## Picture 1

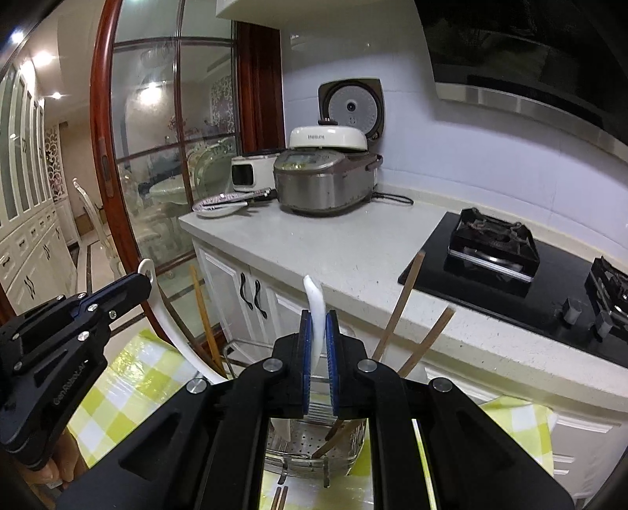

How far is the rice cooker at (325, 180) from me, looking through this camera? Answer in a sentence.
I'd estimate 0.602m.

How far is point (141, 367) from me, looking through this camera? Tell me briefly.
Somewhere near 0.336m.

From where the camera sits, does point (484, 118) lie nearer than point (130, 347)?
no

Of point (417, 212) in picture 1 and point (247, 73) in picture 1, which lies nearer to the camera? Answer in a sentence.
Pretty sure it's point (417, 212) in picture 1.

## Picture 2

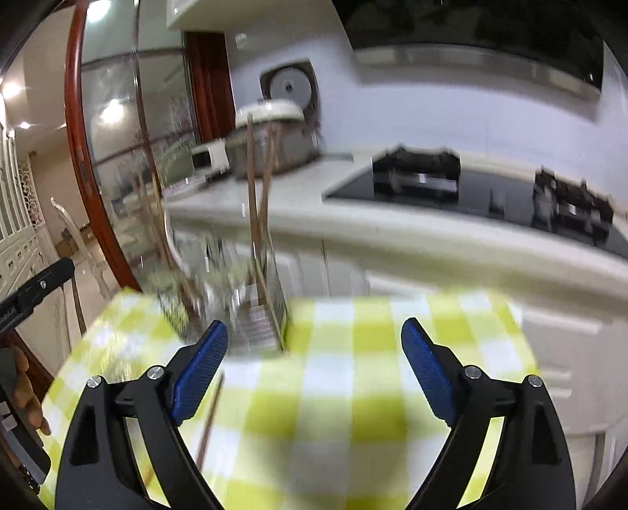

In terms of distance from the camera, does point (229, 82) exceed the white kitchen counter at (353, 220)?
yes

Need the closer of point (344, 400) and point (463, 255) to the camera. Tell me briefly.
Point (344, 400), it seems.

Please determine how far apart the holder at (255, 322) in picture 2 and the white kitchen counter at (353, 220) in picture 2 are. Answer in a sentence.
They're about 0.222m apart.

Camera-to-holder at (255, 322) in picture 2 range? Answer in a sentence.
The depth is 0.257m.

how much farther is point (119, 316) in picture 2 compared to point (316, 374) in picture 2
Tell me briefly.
Close to 0.118m.

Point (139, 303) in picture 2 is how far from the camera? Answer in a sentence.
The camera is 0.413m from point (139, 303) in picture 2.

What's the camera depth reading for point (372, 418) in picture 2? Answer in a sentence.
Its depth is about 0.204m.

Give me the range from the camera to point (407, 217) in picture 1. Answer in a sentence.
The depth is 0.650m.

